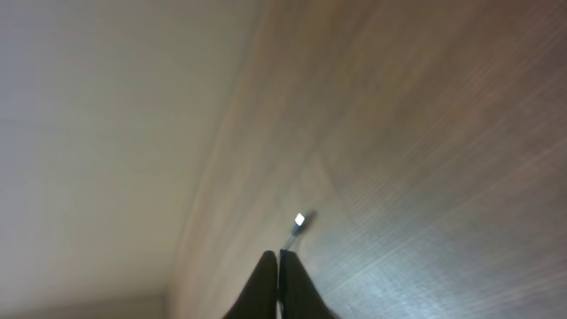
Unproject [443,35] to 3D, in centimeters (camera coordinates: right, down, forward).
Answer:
(11.0, -8.3, 19.3)

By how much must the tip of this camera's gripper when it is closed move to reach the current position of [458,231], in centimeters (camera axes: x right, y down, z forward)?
(11.0, 1.0, 8.1)

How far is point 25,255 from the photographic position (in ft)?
2.450

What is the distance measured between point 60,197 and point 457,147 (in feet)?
2.520

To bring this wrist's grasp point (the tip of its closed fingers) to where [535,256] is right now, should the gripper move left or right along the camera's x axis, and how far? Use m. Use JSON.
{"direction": "right", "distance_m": 0.128}

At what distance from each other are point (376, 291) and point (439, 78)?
16.6cm

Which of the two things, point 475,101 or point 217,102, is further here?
point 217,102

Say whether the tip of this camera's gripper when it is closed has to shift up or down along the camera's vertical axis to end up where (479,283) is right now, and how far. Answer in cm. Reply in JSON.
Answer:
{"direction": "down", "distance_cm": 3.7}

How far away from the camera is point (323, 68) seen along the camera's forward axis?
1.010 feet

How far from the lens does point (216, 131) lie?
0.628 meters

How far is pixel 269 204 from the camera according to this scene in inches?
15.45

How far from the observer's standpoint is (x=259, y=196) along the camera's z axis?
42.5 cm

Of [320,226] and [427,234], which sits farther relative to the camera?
[320,226]

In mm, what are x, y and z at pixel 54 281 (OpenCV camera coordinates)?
(-686, 372, 862)

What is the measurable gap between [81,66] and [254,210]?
1.190 feet

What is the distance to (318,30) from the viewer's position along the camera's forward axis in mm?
321

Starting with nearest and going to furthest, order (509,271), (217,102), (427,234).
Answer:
(509,271), (427,234), (217,102)

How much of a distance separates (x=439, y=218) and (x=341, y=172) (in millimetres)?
101

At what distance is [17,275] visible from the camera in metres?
0.793

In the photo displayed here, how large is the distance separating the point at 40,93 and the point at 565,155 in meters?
0.641

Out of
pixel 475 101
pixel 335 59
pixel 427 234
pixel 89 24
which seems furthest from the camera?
pixel 89 24

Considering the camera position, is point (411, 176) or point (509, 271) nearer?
point (509, 271)

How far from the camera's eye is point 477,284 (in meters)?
0.165

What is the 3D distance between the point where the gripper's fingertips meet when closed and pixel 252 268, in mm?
358

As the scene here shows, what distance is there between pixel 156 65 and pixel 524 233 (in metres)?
0.525

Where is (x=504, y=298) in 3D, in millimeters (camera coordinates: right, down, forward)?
(121, 75, 153)

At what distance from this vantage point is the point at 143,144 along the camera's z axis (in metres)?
0.605
